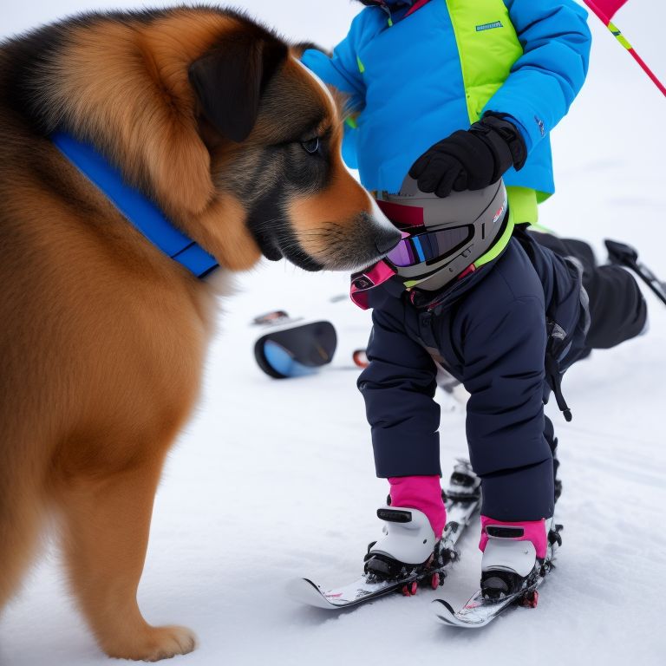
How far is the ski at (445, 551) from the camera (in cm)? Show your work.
Endpoints: (311, 606), (478, 478)
Actual size ≈ 38.7 cm
Size in pixels = √((478 - 311)² + (606 - 478)²) = 210 px
Focal length ≈ 740 px
Depth = focal length × actual size / size in pixels = 740 × 38.7 / 210 = 136.4 cm
